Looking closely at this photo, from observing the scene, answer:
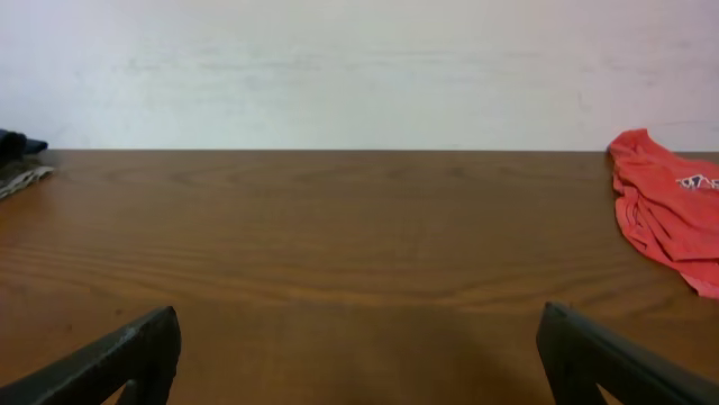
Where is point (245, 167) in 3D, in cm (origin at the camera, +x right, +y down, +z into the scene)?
(-17.6, -5.4, 57.9)

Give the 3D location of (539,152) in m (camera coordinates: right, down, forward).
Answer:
(0.300, -0.079, 0.593)

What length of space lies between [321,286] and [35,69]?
63.0cm

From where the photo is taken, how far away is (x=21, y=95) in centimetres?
62.2

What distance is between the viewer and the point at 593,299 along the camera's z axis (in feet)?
1.054

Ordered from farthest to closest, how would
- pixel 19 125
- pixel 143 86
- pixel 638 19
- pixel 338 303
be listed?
1. pixel 19 125
2. pixel 143 86
3. pixel 638 19
4. pixel 338 303

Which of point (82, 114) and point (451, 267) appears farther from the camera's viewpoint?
point (82, 114)

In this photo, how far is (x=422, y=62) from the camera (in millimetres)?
526

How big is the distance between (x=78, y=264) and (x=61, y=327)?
0.092 metres

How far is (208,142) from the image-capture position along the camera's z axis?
62.7cm

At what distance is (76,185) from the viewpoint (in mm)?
541

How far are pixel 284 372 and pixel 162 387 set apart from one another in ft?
0.656

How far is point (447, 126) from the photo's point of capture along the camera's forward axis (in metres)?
0.572

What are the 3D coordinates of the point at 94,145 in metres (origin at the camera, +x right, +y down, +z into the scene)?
(-0.476, -0.101, 0.657)

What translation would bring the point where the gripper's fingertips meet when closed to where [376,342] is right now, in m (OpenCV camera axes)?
(0.017, 0.078, 0.195)

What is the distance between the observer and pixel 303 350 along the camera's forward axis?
0.286 meters

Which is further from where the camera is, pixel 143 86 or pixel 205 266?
pixel 143 86

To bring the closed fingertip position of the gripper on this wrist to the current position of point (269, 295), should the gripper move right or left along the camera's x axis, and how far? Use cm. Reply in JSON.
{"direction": "left", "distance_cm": 8.0}

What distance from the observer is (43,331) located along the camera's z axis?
30.8 cm

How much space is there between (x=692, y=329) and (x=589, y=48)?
1.239 ft

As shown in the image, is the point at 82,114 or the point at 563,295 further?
the point at 82,114

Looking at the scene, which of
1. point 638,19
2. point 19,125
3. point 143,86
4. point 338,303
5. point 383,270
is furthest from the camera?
point 19,125

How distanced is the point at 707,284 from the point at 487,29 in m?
0.380

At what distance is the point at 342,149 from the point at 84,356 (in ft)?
1.813

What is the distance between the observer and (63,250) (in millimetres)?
403

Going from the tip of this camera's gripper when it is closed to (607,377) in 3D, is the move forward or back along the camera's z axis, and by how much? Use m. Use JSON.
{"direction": "back", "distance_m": 0.024}

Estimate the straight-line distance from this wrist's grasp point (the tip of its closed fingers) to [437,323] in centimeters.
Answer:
23.1
